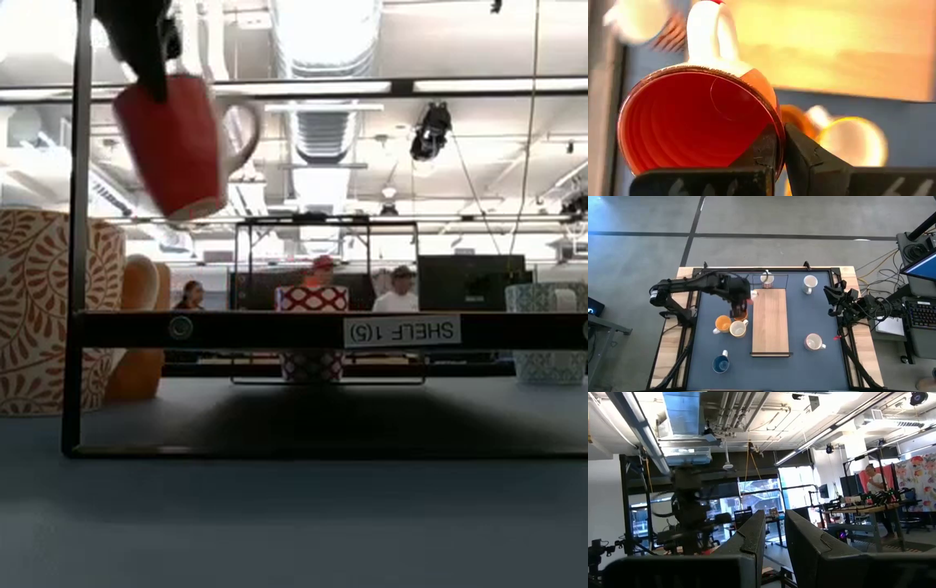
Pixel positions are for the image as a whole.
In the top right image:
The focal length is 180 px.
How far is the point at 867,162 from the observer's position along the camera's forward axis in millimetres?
214

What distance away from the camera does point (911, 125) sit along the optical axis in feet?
0.997

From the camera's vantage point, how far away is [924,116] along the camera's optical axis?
30.2 cm

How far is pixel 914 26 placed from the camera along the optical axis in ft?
0.893

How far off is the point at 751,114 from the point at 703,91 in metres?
0.038

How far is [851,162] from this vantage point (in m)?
0.218

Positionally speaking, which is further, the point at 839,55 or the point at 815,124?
the point at 839,55

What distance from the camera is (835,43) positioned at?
28.3cm

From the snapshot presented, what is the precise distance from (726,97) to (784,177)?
242mm

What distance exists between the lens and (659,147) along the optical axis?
0.367ft

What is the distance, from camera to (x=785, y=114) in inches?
9.47

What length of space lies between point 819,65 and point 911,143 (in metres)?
0.211

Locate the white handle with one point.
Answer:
(710, 33)

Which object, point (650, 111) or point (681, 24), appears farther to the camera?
point (681, 24)

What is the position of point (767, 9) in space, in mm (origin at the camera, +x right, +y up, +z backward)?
(7, 152, -295)

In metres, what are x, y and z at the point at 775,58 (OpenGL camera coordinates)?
(0.020, 0.069, -0.294)

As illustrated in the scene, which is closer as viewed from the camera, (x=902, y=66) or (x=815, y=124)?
(x=815, y=124)

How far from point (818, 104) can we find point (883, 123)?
0.119m
